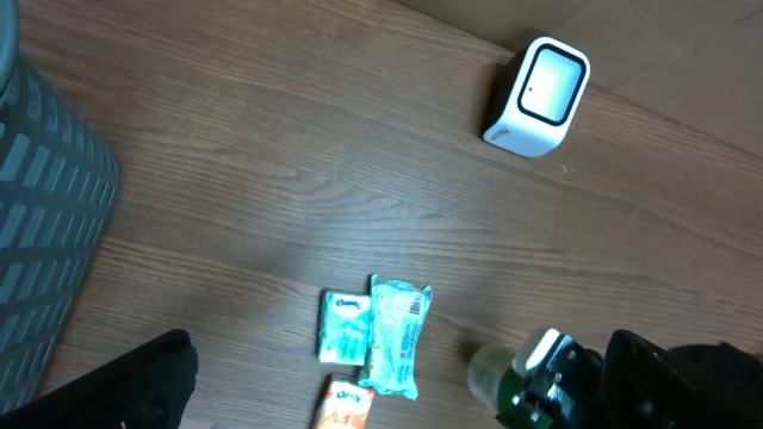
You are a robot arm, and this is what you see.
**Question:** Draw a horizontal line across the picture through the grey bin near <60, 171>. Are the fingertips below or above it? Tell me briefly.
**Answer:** The fingertips appear below the grey bin near <60, 171> in the picture.

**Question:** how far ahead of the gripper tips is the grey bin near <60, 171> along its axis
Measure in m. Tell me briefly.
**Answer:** Around 0.177 metres forward.

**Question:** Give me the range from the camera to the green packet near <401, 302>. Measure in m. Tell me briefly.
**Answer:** Its depth is about 0.444 metres.

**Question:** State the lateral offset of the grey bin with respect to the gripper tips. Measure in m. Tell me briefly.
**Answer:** Just about 0.221 metres to the left.

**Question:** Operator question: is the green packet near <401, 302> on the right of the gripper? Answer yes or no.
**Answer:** yes

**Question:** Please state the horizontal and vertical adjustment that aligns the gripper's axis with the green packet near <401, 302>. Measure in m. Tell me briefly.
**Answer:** Go 0.021 metres to the right and 0.213 metres down.

